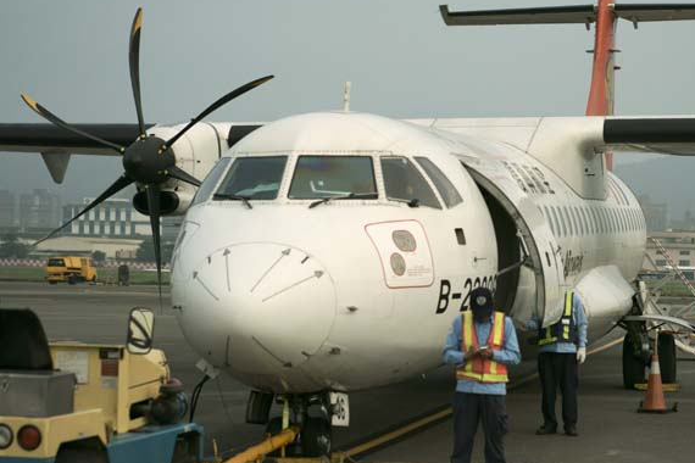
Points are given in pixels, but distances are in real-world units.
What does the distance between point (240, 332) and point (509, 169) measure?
5.90 m

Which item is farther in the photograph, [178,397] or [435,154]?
[435,154]

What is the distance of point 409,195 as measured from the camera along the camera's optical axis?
11.1m

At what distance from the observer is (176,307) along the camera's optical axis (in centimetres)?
1000

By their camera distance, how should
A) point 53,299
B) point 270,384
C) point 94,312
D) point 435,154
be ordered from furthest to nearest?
1. point 53,299
2. point 94,312
3. point 435,154
4. point 270,384

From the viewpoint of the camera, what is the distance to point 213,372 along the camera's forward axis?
10.1 m

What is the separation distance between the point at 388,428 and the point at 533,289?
2.16m

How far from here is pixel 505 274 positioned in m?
13.8

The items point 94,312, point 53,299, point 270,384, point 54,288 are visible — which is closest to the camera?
point 270,384

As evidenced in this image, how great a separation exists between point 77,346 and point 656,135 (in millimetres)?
11839

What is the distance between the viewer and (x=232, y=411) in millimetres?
15200

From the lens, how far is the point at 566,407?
12944 mm

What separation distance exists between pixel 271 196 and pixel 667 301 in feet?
140

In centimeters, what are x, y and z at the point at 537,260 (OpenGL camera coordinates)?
(189, -29, -1265)

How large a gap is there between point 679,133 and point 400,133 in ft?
24.8

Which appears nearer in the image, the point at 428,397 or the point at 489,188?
the point at 489,188

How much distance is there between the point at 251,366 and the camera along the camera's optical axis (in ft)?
31.3

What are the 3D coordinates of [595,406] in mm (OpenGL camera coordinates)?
(3098, -2186, -15747)

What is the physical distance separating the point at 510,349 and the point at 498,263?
3870 mm

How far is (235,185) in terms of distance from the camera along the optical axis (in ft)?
36.1

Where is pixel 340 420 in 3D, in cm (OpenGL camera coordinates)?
(-6, -159, -1072)

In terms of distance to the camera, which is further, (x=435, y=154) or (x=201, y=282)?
(x=435, y=154)

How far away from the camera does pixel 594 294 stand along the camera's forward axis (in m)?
15.9
